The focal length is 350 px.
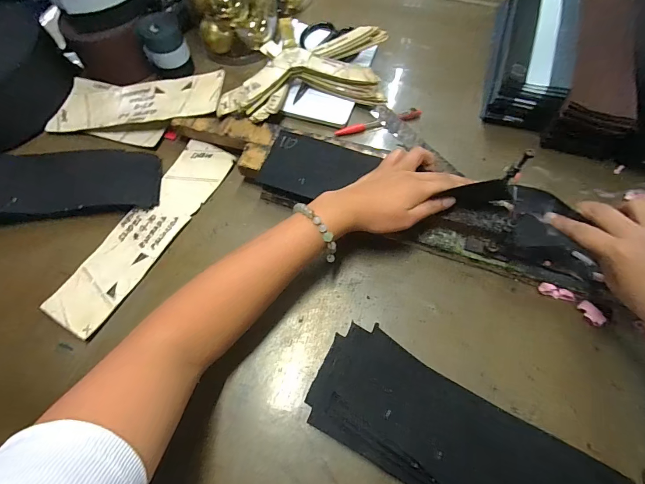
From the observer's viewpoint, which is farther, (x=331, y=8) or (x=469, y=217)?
(x=331, y=8)

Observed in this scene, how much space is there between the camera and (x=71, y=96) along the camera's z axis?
1.721 ft

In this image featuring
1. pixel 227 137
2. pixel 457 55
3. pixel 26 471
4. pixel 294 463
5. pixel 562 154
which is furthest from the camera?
pixel 457 55

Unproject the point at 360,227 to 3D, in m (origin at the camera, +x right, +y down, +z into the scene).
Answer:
(0.038, -0.015, 0.359)

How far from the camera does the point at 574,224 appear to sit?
13.86 inches

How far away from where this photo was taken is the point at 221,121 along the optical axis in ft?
1.520

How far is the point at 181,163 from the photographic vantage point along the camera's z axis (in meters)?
0.484

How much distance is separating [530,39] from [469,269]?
335 millimetres

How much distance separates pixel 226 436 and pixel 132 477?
0.528 ft

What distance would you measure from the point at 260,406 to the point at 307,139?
311mm

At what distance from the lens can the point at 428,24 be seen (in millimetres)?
655

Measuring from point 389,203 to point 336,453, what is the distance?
0.813 ft

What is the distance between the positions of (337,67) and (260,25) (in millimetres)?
155

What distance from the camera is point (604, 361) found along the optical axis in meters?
0.375

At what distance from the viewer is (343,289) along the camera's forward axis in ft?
1.348

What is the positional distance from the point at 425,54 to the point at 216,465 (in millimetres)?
698

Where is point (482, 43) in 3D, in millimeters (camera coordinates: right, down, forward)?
(284, -355, 625)

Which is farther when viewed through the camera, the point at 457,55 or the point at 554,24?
the point at 457,55

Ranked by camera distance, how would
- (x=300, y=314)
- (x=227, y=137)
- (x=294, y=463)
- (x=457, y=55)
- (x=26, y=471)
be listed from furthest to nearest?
1. (x=457, y=55)
2. (x=227, y=137)
3. (x=300, y=314)
4. (x=294, y=463)
5. (x=26, y=471)

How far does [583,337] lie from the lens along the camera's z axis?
38.8cm

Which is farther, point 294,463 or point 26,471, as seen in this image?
point 294,463

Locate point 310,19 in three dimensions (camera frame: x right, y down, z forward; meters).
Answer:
(-0.023, -0.415, 0.642)

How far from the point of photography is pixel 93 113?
0.506 m
